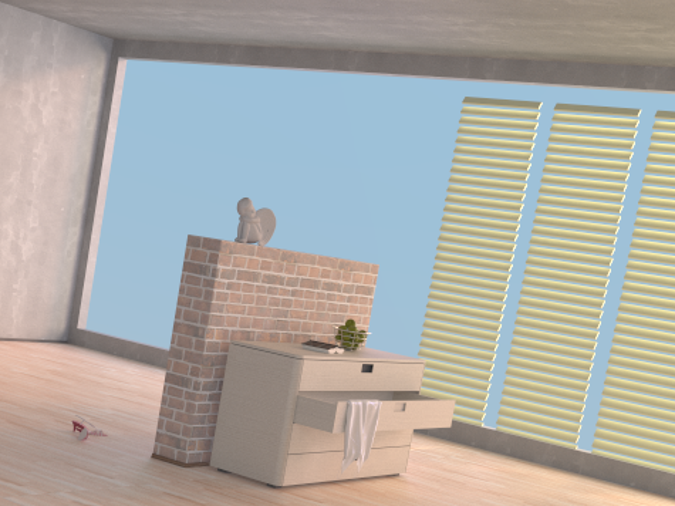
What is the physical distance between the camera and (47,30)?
950 centimetres

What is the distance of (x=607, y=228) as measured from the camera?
25.7ft

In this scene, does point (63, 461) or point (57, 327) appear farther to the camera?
point (57, 327)

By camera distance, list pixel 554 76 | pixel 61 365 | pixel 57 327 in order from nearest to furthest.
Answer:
pixel 554 76
pixel 61 365
pixel 57 327

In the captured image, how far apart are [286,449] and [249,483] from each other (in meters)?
0.23

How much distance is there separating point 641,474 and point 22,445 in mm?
3797

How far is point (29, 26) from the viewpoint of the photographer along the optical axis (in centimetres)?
934

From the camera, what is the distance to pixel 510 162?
26.9 ft

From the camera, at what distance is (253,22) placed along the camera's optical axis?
830cm

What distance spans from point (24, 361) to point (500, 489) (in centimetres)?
355

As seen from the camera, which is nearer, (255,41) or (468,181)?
(468,181)

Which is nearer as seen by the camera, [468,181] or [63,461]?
[63,461]

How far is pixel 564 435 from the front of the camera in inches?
309

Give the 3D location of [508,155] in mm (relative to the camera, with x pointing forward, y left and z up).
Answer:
(8212, -1077, 613)

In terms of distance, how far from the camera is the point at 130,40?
10.0 meters

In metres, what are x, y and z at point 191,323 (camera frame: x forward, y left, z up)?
(5.76, 0.67, -0.32)

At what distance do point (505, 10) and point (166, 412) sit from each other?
2784 millimetres

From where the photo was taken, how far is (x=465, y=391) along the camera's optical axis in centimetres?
822

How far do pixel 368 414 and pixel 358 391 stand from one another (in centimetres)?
60

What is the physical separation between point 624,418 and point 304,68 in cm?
335

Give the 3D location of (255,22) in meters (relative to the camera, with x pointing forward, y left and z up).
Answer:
(8.29, 0.54, 1.49)

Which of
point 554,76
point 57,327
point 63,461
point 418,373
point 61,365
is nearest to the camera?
point 63,461

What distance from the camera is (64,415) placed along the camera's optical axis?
21.5 feet
